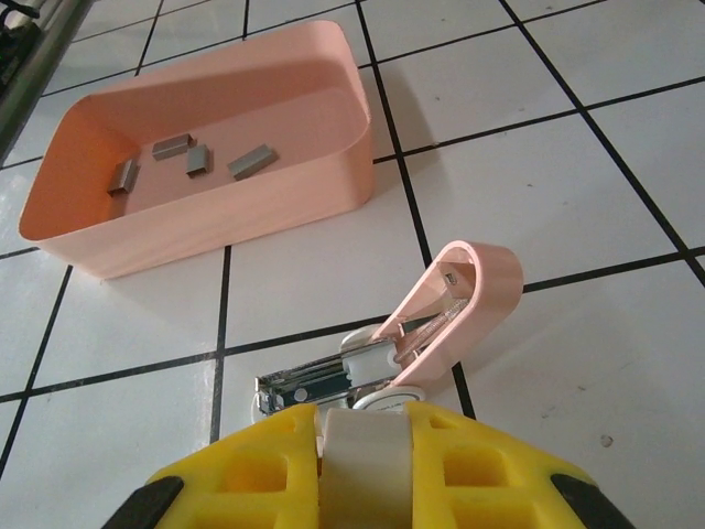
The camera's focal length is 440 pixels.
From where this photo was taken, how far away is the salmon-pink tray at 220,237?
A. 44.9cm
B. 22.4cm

B.

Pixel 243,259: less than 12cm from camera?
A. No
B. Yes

A.

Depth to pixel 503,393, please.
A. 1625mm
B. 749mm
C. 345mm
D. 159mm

D.

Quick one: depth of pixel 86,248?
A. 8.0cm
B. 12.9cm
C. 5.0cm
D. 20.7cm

D.

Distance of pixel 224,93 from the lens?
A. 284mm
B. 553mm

A.

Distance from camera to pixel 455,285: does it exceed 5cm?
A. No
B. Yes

B.

